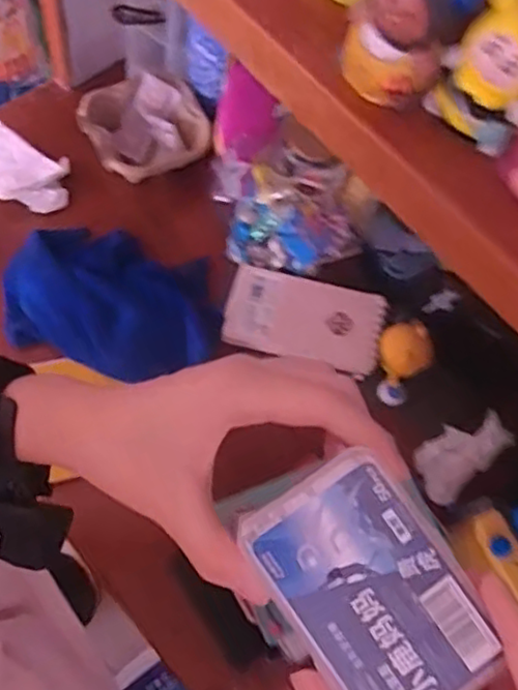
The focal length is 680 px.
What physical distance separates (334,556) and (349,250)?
0.398 m

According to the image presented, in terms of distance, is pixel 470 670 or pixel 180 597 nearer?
pixel 470 670

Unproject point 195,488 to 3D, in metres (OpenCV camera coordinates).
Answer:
(-0.025, 0.056, 0.262)

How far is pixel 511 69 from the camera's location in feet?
0.824

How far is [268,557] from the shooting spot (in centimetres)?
23.4

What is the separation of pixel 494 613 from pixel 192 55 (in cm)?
56.2

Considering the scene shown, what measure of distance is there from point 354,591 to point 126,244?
17.54 inches

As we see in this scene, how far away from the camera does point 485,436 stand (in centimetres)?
58.9

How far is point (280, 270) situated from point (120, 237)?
0.491ft

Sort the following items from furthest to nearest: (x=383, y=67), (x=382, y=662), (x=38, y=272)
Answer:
(x=38, y=272) → (x=383, y=67) → (x=382, y=662)

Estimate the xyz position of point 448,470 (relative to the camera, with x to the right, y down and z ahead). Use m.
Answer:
(0.164, 0.111, 0.604)

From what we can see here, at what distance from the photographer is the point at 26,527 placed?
29.9cm

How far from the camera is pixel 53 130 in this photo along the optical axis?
68.5 centimetres

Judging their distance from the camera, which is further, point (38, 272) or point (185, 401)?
point (38, 272)

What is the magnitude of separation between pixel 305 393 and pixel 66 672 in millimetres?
273

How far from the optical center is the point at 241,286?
0.621 metres

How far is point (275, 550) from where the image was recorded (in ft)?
0.770

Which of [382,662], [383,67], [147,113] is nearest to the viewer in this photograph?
[382,662]

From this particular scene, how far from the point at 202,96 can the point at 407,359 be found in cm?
31.9

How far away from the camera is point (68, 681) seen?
1.313 ft

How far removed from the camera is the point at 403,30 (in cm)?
25.7

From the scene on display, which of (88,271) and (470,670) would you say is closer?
(470,670)

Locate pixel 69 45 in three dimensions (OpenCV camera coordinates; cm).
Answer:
(-18.8, -29.5, 68.0)
